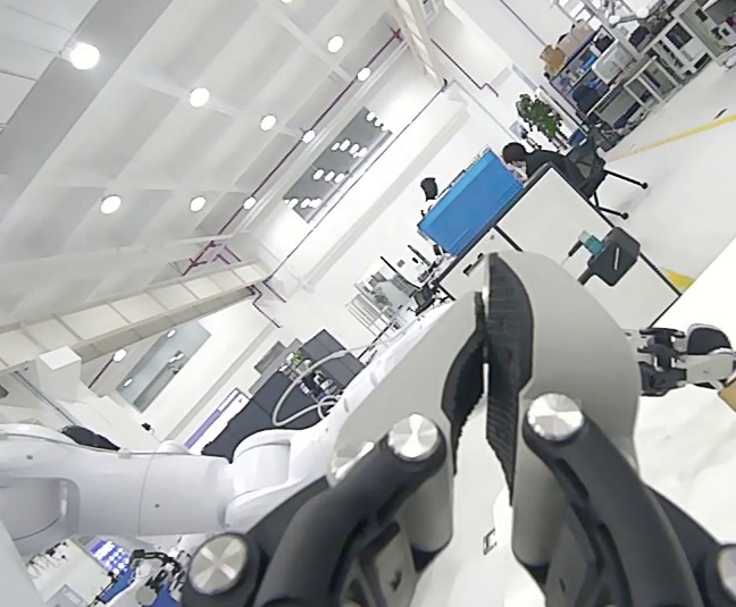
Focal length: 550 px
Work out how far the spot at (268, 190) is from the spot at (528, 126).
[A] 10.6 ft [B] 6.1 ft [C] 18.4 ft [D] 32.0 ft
[A]
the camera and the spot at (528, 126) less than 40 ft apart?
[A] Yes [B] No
[A]
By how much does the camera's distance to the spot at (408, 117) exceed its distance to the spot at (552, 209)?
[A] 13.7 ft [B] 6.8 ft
[A]
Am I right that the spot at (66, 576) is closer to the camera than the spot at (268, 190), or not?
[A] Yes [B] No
[A]
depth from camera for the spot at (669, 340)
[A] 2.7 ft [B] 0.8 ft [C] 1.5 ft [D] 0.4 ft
[C]
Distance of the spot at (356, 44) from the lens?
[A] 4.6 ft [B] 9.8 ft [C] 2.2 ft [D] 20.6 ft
[D]
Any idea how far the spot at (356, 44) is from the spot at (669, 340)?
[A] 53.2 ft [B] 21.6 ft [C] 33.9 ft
[B]
